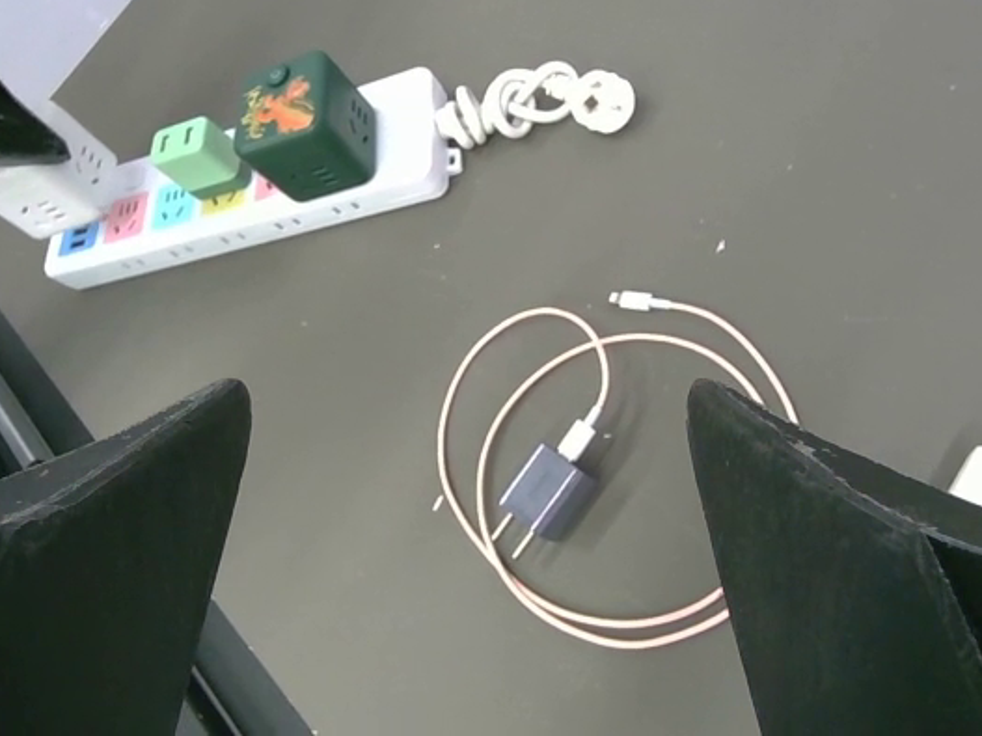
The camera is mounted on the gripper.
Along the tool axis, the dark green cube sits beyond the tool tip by 0.22 meters.
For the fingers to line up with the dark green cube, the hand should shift 0.09 meters left.
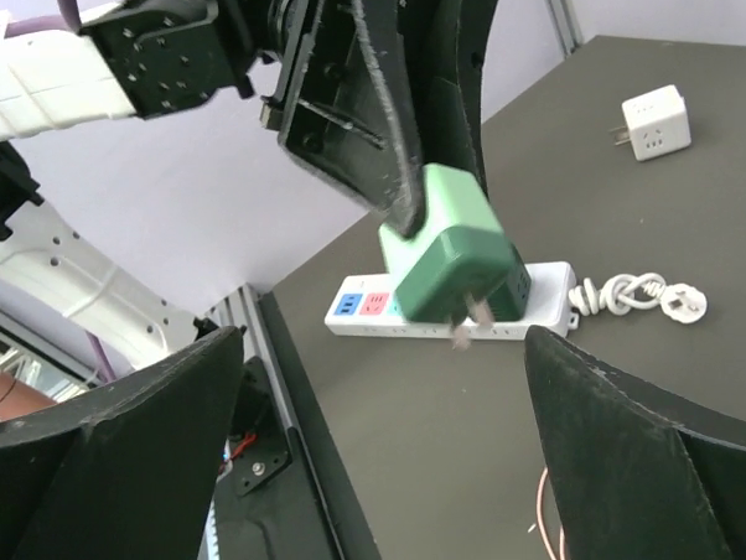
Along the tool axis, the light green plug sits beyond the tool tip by 0.02 meters.
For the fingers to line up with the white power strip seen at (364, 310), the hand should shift 0.03 meters left.
